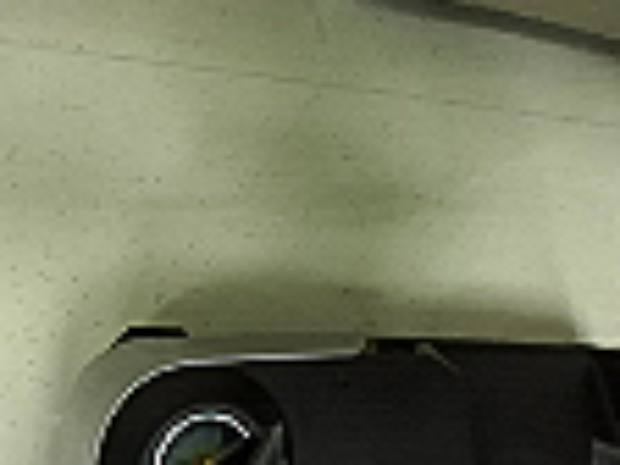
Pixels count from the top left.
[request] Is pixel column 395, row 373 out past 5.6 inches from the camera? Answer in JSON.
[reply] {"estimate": true}
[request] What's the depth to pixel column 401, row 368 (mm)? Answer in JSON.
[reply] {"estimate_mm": 321}
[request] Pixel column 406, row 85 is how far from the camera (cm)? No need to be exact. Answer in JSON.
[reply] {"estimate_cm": 74}
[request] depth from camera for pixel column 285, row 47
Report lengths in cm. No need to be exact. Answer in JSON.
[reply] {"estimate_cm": 69}
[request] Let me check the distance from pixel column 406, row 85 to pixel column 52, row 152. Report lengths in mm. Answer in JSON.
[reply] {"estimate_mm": 473}
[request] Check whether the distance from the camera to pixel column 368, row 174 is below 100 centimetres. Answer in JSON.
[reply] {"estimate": true}
